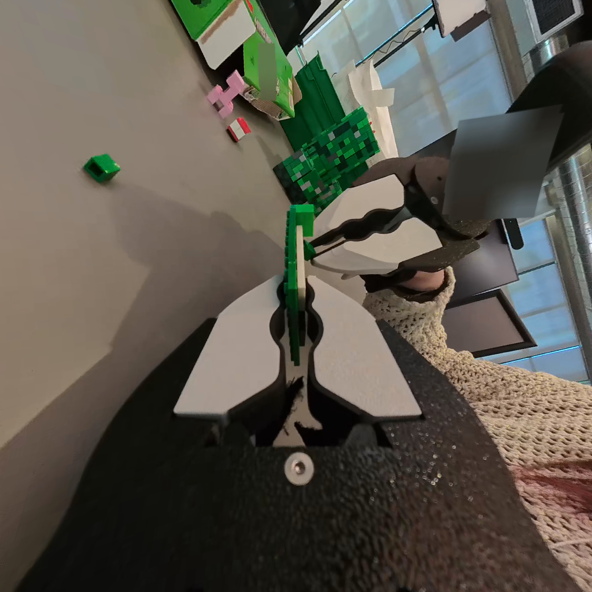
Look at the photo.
As far as I can tell, the spot at pixel (537, 433) is 23.6 cm from the camera.
The range from the camera to the spot at pixel (58, 103) is 11.4 cm.
The range from the camera to the spot at pixel (56, 156) is 10.5 cm.
The estimated depth of the spot at pixel (215, 432) from the camera is 6.1 cm.
The spot at pixel (409, 298) has a depth from the camera of 28.2 cm.
Between the spot at pixel (340, 90) and the spot at pixel (103, 111), the one lying at greater depth is the spot at pixel (340, 90).
